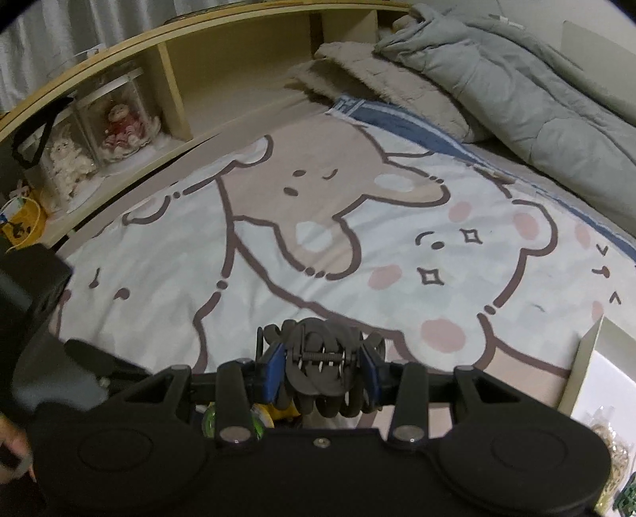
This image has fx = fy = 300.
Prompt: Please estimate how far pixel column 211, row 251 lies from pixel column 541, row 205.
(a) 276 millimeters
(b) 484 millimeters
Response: b

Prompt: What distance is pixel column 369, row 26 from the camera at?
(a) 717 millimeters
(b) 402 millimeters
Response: a

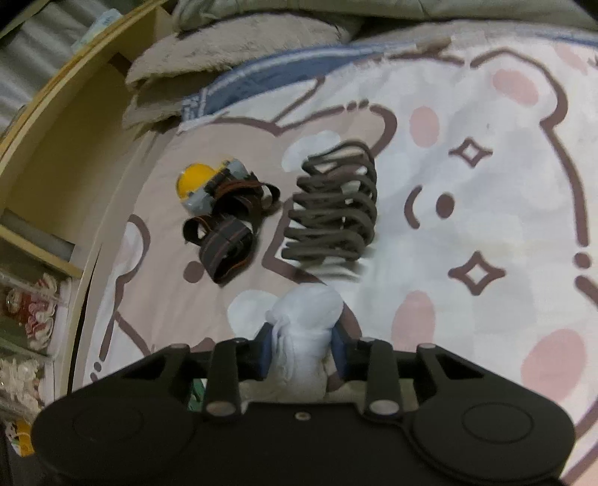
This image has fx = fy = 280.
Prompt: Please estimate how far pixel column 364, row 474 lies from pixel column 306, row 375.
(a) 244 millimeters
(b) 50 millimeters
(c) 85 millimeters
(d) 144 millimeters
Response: c

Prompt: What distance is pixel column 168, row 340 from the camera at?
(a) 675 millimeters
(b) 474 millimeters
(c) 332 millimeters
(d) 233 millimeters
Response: d

